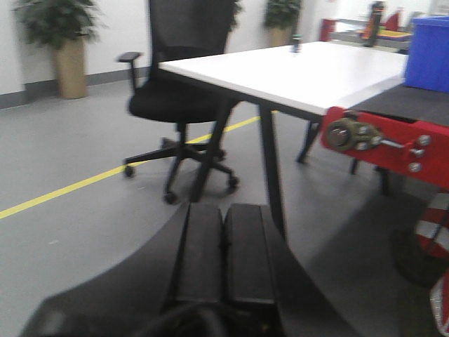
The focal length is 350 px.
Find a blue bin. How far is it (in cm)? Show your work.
Position in the image: (428, 63)
Opposite edges: (426, 17), (426, 88)
Apparent size = 88 − 17 = 71 px
Actual size ≈ 18.5 cm
Depth = focal length × actual size ÷ apparent size = 350 × 18.5 ÷ 71 = 91.2 cm
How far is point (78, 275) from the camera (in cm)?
127.4
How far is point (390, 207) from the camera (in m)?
1.801
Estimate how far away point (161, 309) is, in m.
0.064
